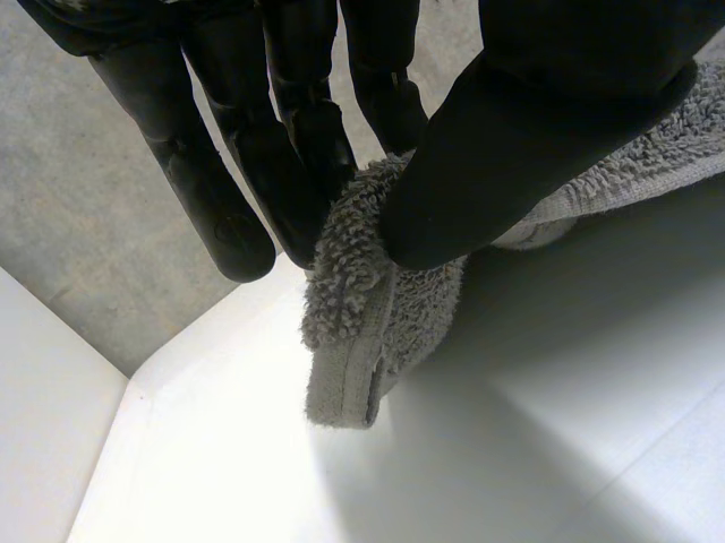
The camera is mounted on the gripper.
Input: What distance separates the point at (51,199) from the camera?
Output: 54.0 cm
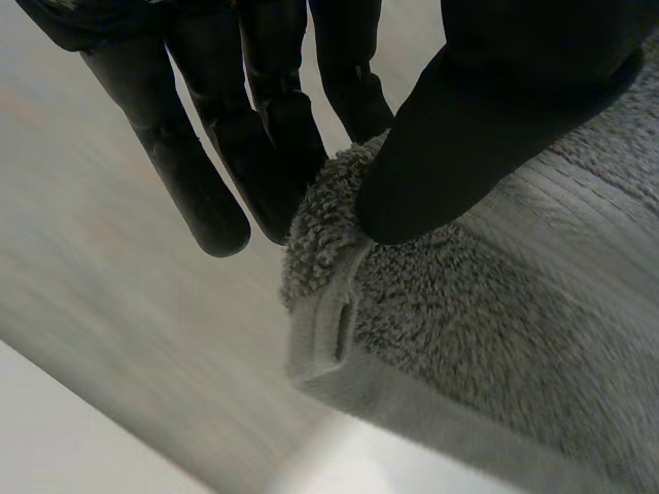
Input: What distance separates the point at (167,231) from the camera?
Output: 52.1 cm
